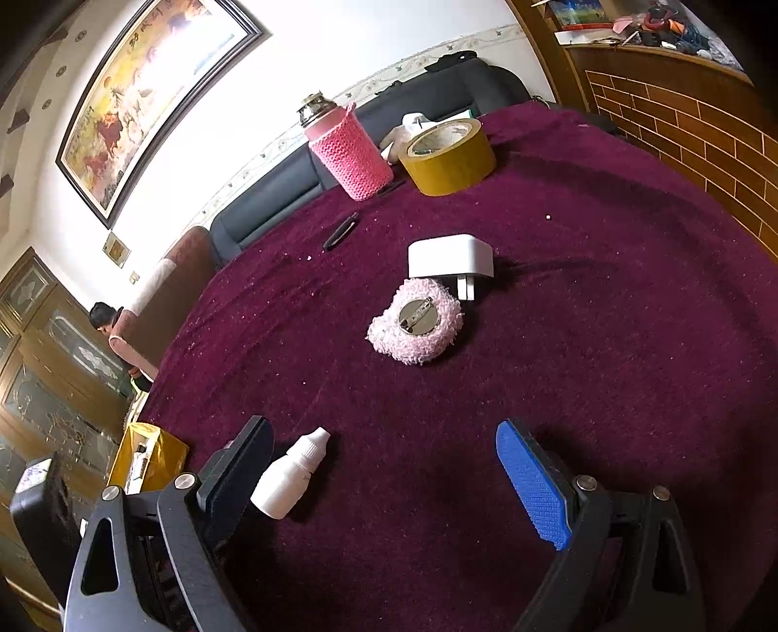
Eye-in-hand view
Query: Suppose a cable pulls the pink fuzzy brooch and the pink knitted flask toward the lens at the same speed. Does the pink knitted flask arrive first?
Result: No.
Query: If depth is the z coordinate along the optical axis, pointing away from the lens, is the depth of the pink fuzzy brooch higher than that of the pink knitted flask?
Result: No.
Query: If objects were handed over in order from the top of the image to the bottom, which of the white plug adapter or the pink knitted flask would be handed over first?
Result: The pink knitted flask.
